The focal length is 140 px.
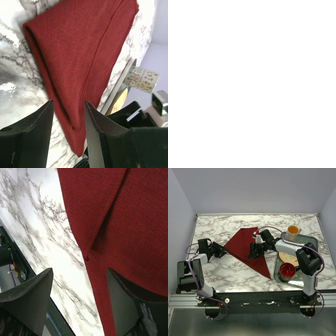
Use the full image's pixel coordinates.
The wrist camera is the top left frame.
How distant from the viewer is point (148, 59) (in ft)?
2.985

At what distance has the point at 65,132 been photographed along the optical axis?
0.296 metres

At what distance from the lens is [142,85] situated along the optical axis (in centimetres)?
55.5

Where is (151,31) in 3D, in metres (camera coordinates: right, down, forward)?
(0.352, -0.274, 0.741)

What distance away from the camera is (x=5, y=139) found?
1.69 inches

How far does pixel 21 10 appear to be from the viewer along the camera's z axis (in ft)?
0.386

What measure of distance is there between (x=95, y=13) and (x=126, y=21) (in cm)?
16.9

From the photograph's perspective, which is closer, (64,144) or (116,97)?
(64,144)

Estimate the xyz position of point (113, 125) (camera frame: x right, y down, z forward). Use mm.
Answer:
(17, 24, 82)

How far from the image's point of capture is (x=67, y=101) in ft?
0.754

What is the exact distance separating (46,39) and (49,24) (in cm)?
1.5

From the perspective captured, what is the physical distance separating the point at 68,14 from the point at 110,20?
0.134 meters

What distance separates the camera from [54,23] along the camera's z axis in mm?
145

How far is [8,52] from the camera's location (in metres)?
0.122

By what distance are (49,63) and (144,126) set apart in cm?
25.6

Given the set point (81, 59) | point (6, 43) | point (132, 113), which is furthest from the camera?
point (132, 113)

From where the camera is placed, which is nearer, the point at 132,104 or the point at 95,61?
the point at 95,61

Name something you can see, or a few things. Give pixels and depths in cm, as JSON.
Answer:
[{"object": "napkin", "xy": [84, 45], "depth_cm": 22.0}, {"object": "mug", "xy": [142, 78], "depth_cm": 55.2}]
